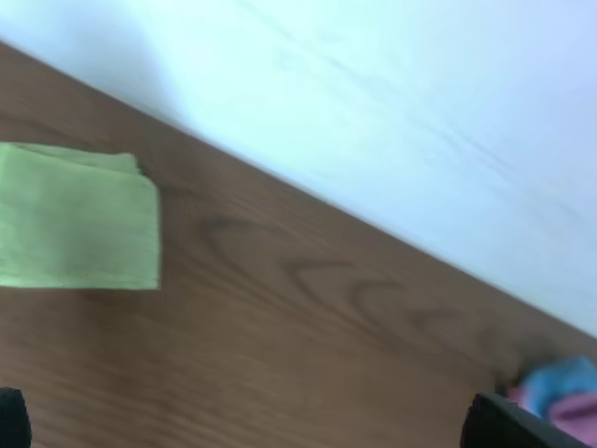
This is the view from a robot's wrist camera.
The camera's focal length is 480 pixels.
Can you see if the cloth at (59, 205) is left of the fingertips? yes
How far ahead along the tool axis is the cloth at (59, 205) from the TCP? 29cm
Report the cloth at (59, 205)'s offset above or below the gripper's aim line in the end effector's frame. 7cm down
